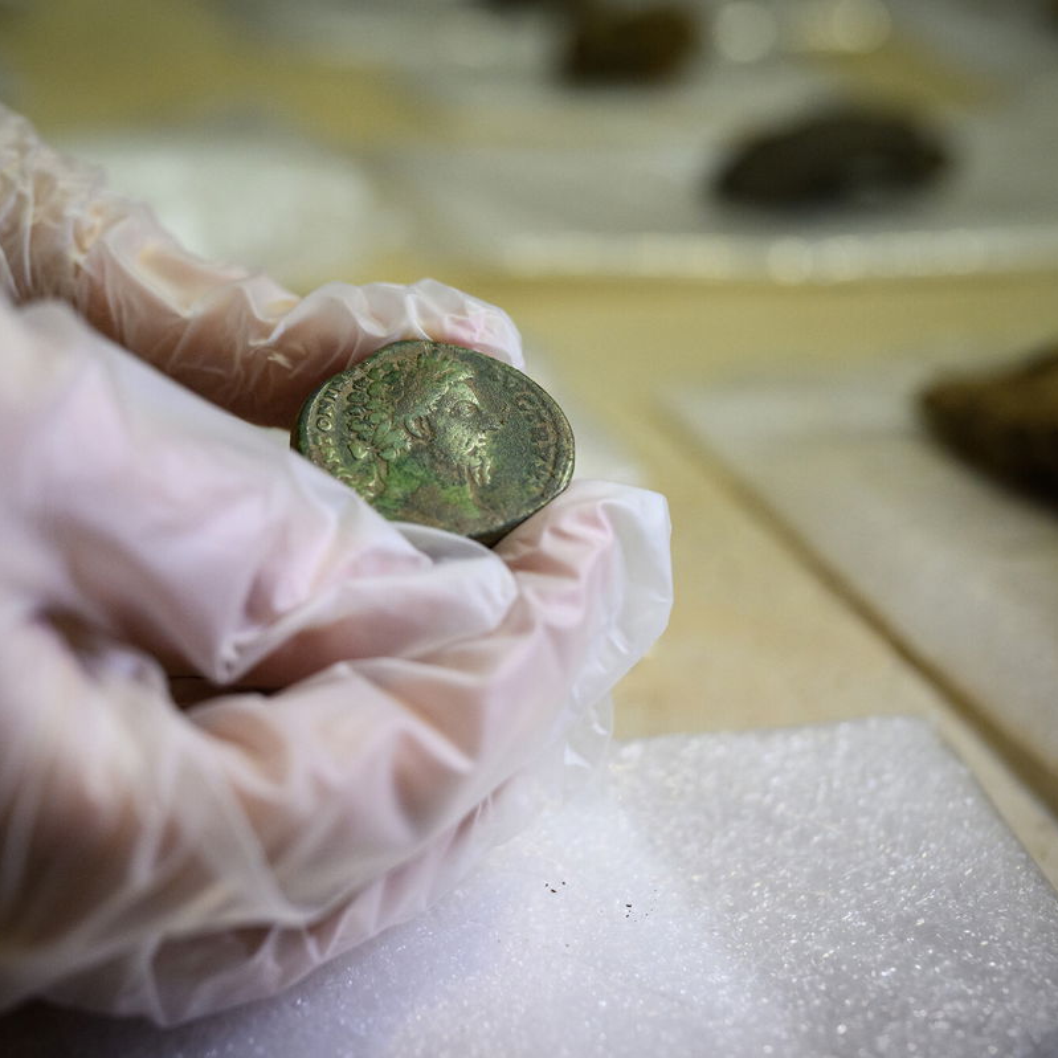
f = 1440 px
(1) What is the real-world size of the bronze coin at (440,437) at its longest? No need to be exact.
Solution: 31 millimeters.
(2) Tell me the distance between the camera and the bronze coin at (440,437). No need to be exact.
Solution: 162 millimeters.
